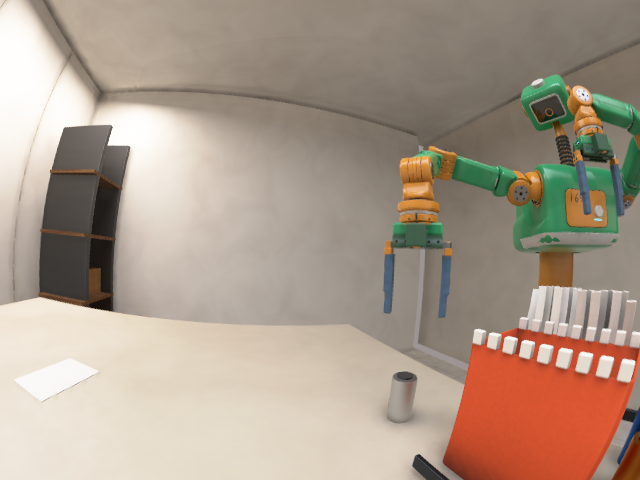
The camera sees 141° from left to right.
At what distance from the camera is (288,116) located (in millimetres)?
2426

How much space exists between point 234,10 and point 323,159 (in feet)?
5.333

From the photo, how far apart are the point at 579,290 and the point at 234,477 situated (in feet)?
1.710

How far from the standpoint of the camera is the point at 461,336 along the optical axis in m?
2.344

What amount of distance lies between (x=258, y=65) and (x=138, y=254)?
1956 millimetres

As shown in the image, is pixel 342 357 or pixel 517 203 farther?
pixel 342 357

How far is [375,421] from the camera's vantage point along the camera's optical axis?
36.8 cm

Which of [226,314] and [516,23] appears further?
[226,314]

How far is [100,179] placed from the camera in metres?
1.523

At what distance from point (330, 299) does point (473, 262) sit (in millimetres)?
1508

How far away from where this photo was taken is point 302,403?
1.404 ft

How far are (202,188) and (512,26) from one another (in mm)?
2815

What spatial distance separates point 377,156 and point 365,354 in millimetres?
2407

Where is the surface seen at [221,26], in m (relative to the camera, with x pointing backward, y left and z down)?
(-1.341, 0.713, -1.544)

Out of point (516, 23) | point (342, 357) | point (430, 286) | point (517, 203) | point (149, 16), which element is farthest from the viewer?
point (430, 286)

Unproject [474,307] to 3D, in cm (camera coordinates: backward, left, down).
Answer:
(-224.4, -155.6, 68.0)

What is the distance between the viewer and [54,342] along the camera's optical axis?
0.389 meters

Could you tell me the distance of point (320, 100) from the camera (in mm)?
2394

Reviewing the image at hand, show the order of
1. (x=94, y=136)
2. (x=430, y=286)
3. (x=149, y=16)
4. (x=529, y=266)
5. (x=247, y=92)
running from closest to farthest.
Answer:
(x=149, y=16)
(x=94, y=136)
(x=529, y=266)
(x=247, y=92)
(x=430, y=286)

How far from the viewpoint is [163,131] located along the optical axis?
2.032m

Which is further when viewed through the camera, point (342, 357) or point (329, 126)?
point (329, 126)

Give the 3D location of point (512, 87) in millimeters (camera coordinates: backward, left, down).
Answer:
(-1616, -1747, -1384)

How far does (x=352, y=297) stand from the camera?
99.38 inches
